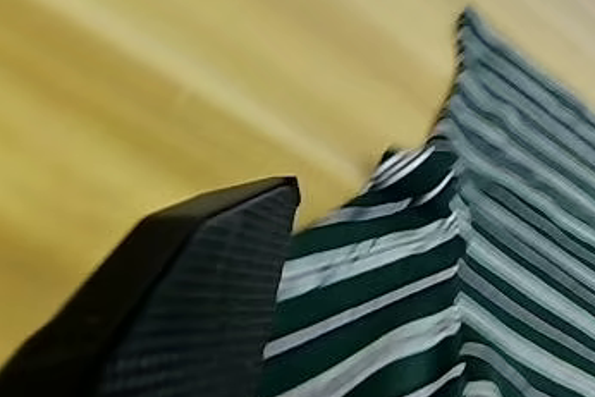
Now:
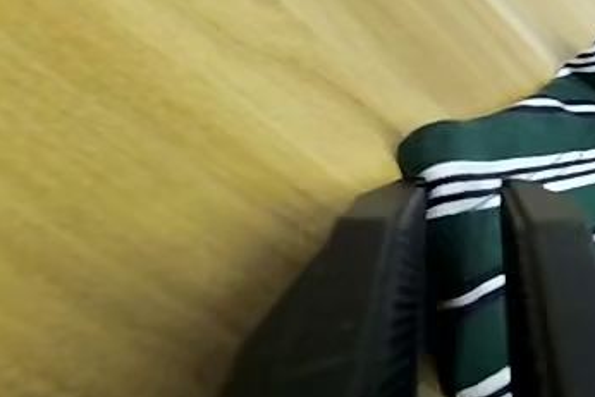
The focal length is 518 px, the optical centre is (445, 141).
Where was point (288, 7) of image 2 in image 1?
[152, 181]
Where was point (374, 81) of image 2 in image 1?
hidden
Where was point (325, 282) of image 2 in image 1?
on the gripper
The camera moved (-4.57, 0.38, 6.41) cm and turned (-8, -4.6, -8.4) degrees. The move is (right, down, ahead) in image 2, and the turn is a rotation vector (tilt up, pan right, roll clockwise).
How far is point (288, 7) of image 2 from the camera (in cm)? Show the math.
In image 1: (152, 181)
Lens distortion: small
With the camera's turn undone = (152, 181) rotated by (8, 4.6, 8.4) degrees = (206, 70)
Parallax in x = 206 - 288 = -82 px
Pixels from centre = 206 - 445 = -239 px
Depth = (focal length * move right - pixels from centre * move ahead) / parallax = (518 * (-4.57) - (-239) * 6.41) / (-82) = (-2367.26 - (-1531.99)) / (-82) = -835.27 / (-82) = 10.2 cm
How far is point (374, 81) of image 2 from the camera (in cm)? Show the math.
In image 1: hidden, so can't triangulate
Estimated depth ~ 11.4 cm
